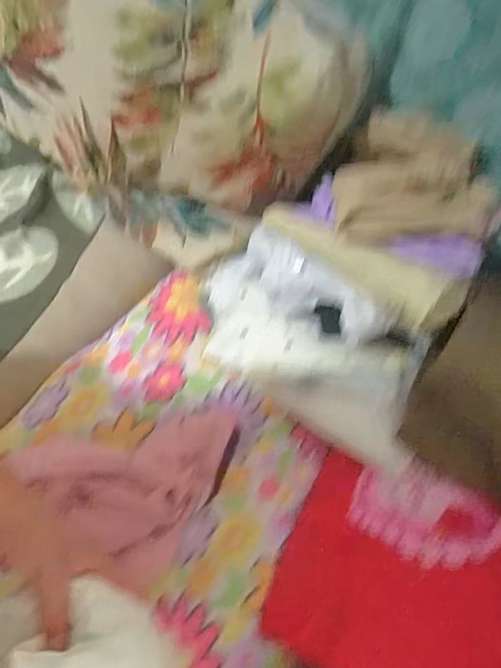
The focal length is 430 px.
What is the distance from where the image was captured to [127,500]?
1.581 ft

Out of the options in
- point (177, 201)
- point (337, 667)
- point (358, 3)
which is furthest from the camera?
point (177, 201)

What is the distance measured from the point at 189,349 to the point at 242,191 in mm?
235

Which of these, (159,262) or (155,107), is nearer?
(155,107)

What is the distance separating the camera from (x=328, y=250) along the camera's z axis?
1.717 feet

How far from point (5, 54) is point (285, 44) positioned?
419 mm

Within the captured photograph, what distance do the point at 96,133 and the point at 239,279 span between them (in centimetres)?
29.7

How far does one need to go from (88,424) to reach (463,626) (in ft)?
1.634

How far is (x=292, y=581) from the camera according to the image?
52.6 centimetres

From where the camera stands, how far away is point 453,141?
497 millimetres

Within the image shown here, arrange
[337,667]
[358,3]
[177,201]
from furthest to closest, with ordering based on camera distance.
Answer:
1. [177,201]
2. [358,3]
3. [337,667]

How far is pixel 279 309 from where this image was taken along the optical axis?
57.0 cm

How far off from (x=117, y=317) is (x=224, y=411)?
225 mm

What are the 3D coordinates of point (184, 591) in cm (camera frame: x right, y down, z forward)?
(-8.0, 31.0, 51.7)

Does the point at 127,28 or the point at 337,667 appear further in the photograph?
the point at 127,28

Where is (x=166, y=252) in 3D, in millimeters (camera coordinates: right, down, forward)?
(-133, -129, 684)

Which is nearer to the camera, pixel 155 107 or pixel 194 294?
pixel 155 107

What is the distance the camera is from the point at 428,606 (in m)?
0.497

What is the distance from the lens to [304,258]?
54.2 centimetres

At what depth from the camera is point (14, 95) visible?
67.8 centimetres

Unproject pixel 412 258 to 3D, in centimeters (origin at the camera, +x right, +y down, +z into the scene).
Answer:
(18.2, -8.5, 49.5)

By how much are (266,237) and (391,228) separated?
0.548 ft

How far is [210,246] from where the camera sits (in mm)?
652
